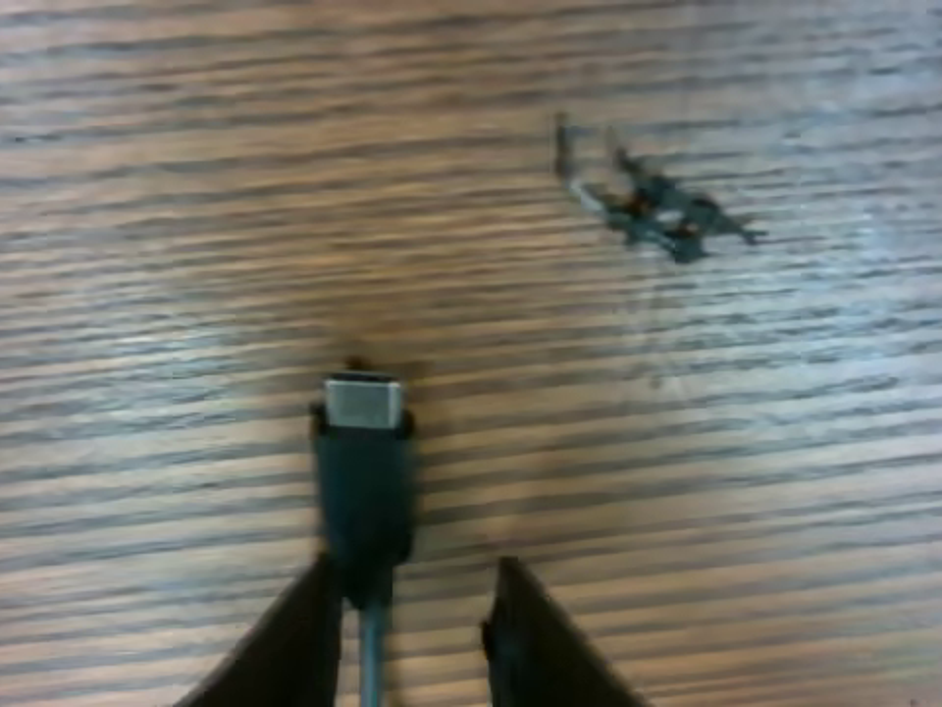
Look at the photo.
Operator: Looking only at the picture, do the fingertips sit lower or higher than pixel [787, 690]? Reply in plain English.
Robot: In the picture, the fingertips appear higher than pixel [787, 690].
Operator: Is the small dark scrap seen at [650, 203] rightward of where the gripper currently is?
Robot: yes
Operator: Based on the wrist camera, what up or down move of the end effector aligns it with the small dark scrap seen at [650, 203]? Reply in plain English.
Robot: In the gripper frame, the vertical correction needed to align with the small dark scrap seen at [650, 203] is 6cm up.
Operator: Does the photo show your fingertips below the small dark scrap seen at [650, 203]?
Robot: Yes.
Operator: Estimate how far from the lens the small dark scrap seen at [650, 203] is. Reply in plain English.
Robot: The distance from the camera to the small dark scrap seen at [650, 203] comes out to 7cm.
